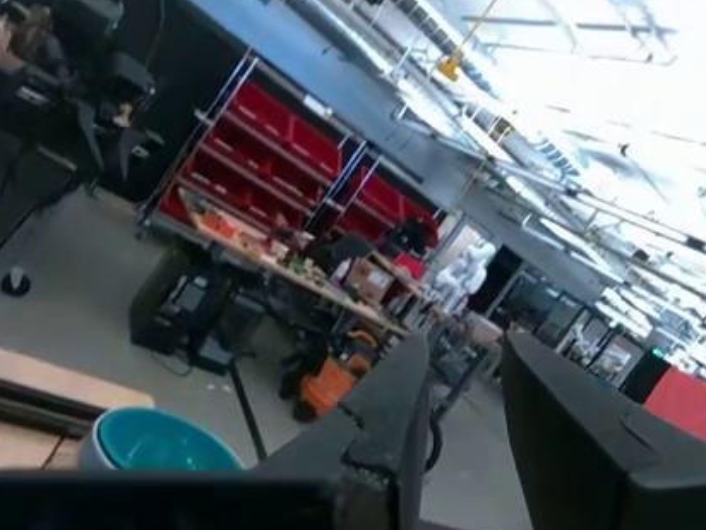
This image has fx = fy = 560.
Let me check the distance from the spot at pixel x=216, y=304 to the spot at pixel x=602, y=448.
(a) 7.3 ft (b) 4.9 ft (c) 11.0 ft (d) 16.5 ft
c
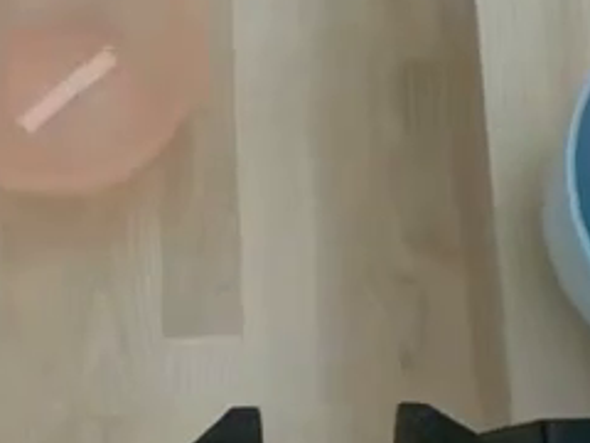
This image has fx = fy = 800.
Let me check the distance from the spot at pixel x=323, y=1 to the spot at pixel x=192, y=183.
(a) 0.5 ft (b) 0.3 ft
a
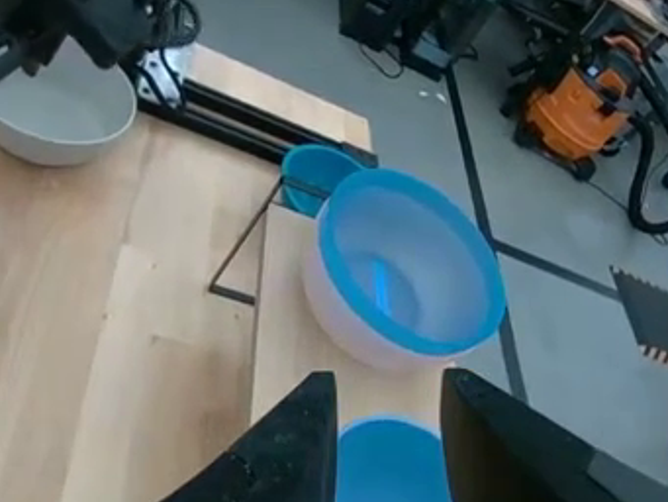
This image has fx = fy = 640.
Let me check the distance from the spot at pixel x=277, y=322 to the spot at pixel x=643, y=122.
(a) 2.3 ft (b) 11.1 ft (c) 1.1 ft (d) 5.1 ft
b
